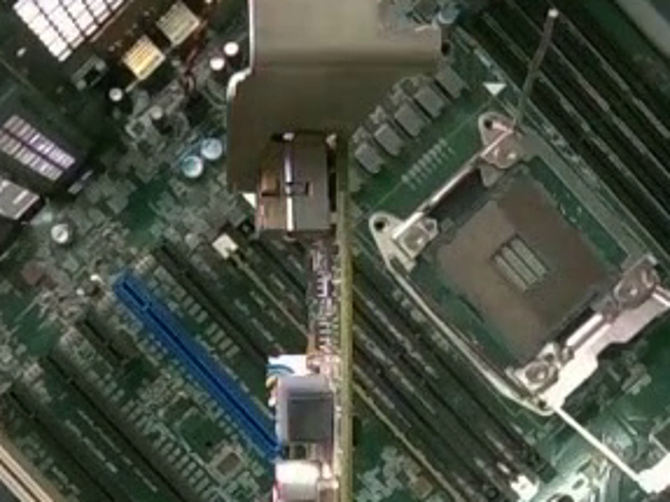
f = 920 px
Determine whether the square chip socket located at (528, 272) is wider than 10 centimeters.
No

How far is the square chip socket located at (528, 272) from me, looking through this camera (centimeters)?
It's roughly 35.2 centimeters from the lens.

